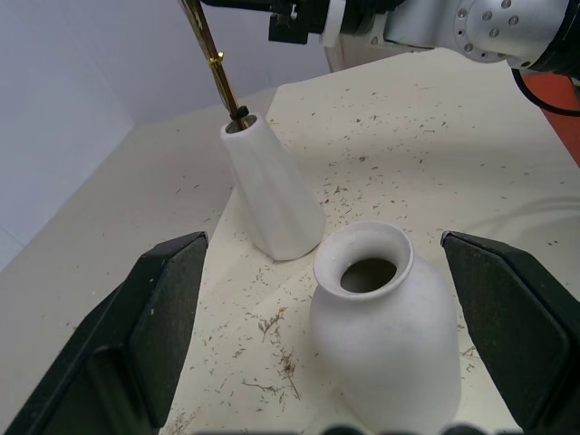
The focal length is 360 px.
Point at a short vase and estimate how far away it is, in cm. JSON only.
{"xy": [385, 336], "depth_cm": 16.2}
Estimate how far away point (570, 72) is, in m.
0.243
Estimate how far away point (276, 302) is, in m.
0.331
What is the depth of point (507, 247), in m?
0.081
